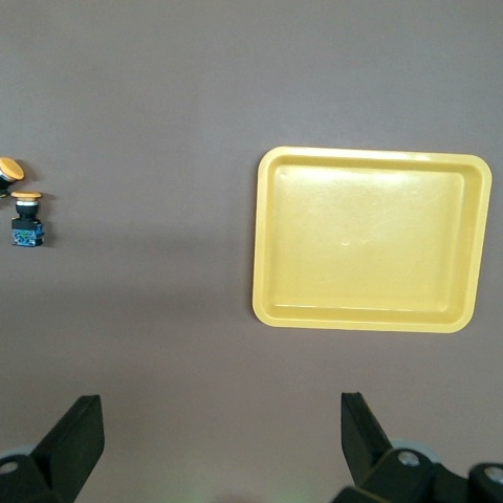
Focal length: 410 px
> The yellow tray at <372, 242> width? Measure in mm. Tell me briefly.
The real-world width of the yellow tray at <372, 242> is close to 332 mm.
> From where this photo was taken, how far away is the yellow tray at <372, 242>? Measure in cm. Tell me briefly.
Relative to the camera, the yellow tray at <372, 242> sits at a depth of 61.0 cm.
